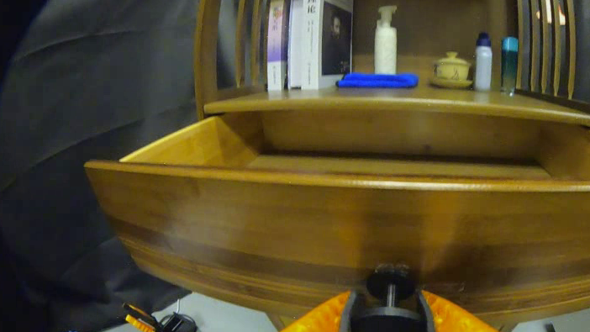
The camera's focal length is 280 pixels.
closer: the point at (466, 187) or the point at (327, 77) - The point at (466, 187).
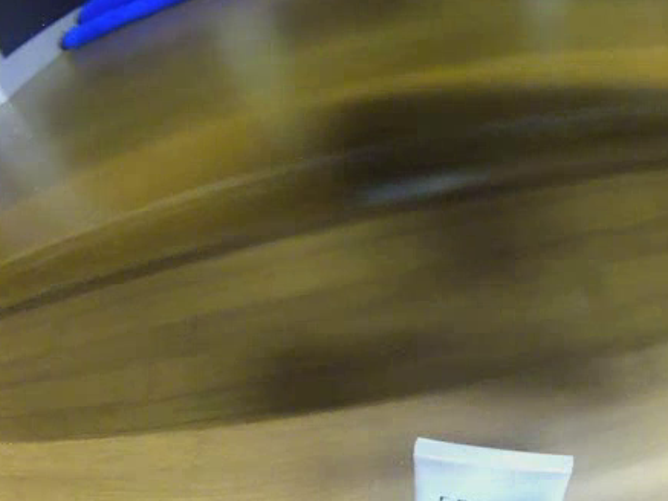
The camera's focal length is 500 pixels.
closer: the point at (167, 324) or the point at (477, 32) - The point at (477, 32).
